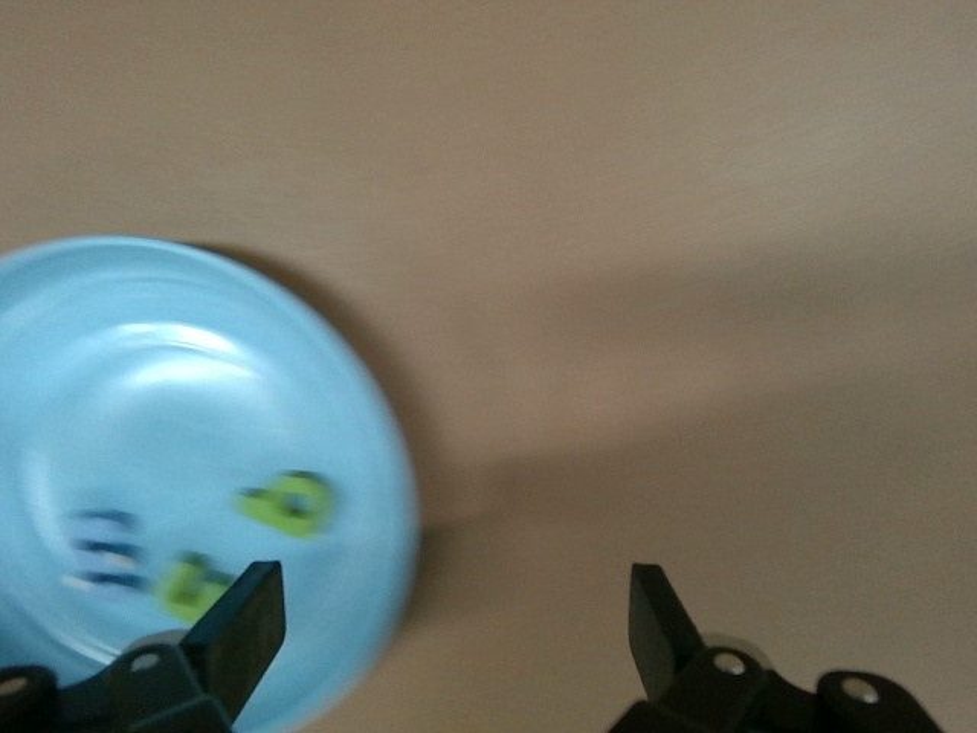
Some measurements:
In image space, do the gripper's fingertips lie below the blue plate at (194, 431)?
Yes
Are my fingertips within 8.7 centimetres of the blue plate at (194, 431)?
No
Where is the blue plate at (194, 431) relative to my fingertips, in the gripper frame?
Left 10.9 centimetres, up 3.3 centimetres and forward 7.3 centimetres
